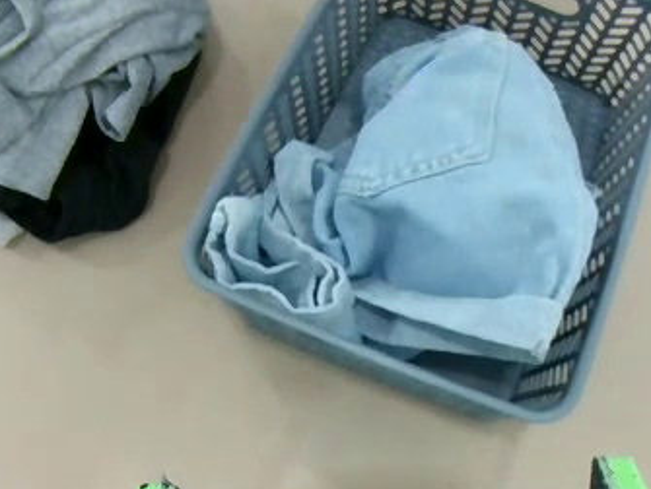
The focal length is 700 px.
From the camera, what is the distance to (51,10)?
1.446ft

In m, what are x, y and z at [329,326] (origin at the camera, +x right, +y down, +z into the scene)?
(0.002, 0.044, 0.378)

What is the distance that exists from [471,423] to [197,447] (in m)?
0.185

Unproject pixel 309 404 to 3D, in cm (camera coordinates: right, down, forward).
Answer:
(-1.1, 10.6, 46.5)

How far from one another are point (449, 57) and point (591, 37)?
0.145m

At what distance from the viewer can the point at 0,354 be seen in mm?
482

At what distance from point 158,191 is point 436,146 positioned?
0.229m

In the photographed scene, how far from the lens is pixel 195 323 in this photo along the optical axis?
1.592 feet

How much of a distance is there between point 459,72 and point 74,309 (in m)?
0.309

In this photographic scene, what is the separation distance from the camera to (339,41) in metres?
0.480

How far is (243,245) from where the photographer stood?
39.1cm

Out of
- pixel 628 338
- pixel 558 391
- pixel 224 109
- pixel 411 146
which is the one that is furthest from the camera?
pixel 224 109

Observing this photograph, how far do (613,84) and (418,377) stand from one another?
0.308 metres

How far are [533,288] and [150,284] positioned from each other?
274 mm

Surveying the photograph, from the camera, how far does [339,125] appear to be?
0.527m

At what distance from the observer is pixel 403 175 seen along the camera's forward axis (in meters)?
0.381

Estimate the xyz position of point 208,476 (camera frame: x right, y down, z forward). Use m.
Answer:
(-0.080, 0.152, 0.450)

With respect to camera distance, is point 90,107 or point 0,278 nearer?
point 90,107

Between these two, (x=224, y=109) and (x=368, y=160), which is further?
(x=224, y=109)

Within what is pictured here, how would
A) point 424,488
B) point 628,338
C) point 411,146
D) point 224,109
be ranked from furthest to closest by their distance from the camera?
point 224,109 → point 628,338 → point 424,488 → point 411,146

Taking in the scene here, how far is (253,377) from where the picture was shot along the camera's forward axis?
472 millimetres

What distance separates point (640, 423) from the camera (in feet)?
1.482

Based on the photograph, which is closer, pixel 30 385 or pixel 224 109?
pixel 30 385
